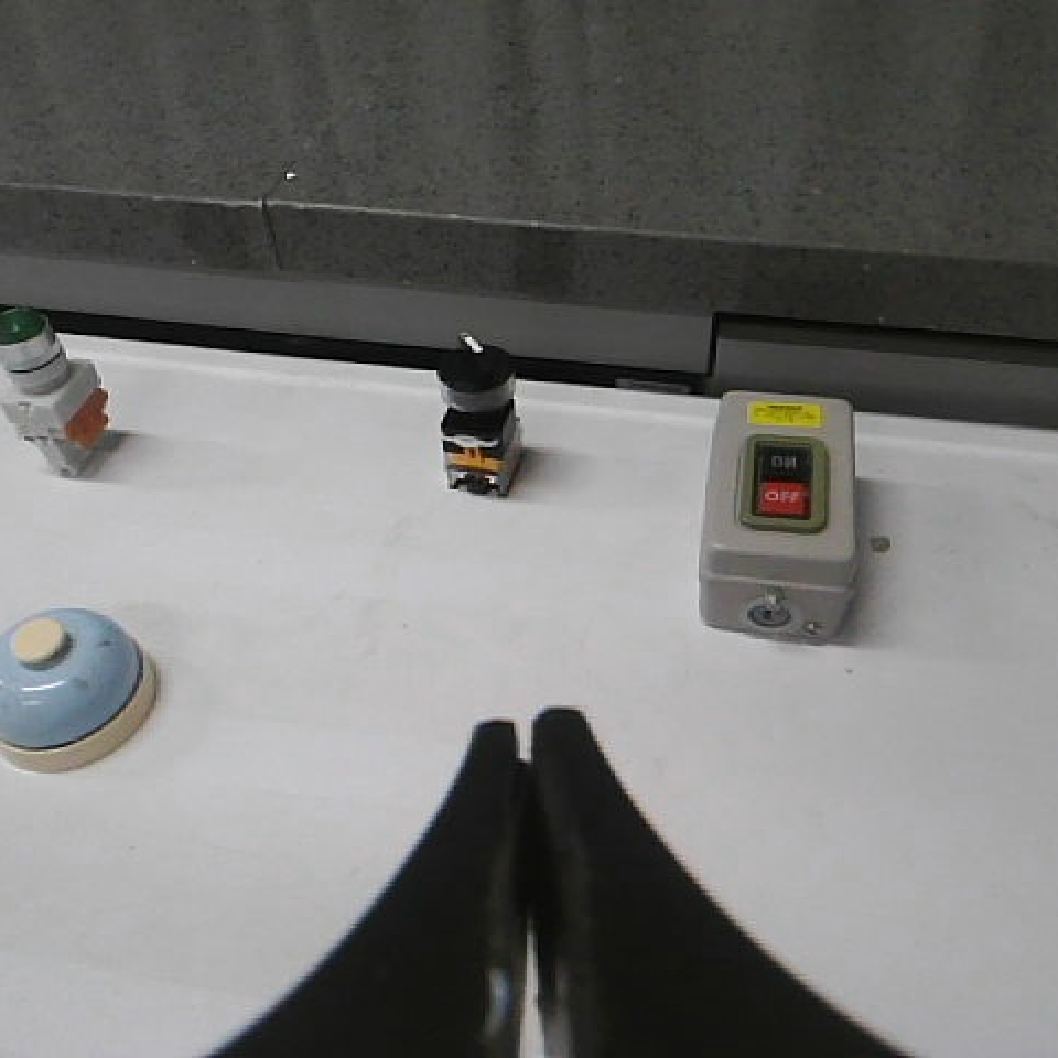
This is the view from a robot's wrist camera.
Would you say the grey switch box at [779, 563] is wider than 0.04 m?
yep

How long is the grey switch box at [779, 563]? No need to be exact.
Looks like 0.11 m.

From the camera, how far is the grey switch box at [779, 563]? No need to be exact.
Estimated at 0.41 m.

